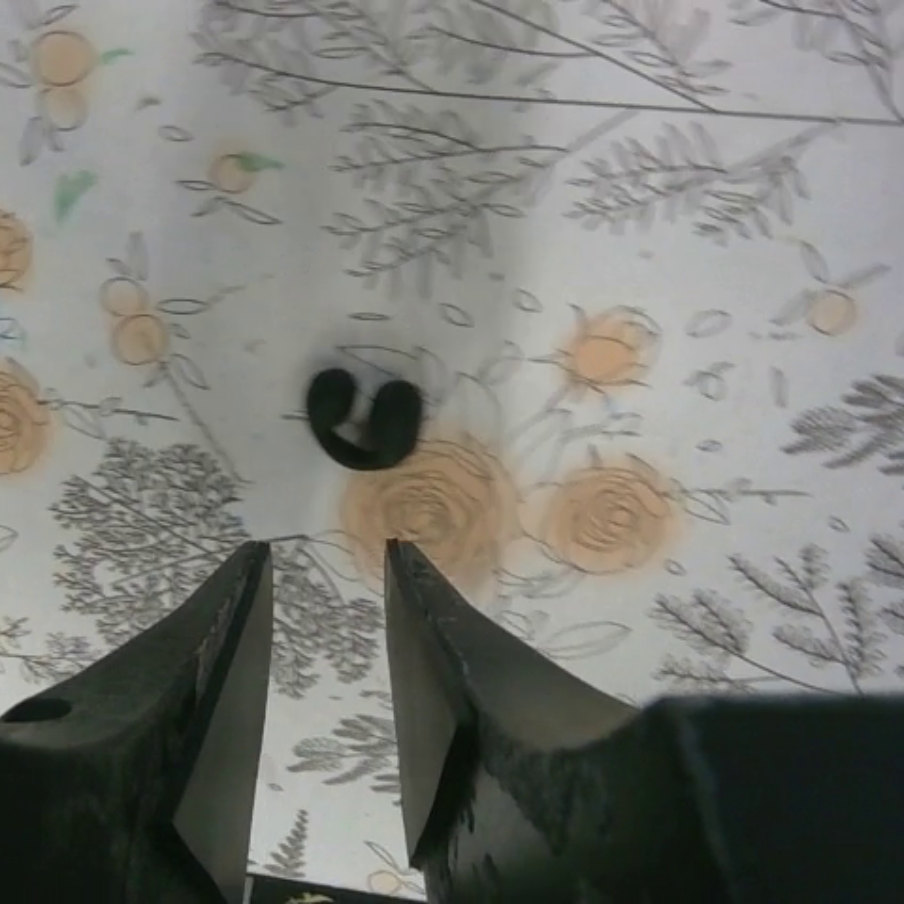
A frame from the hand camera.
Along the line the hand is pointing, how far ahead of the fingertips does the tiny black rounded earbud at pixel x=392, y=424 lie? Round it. 0.04 meters
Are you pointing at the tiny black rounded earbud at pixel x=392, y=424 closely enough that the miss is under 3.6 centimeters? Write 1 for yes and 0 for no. 1
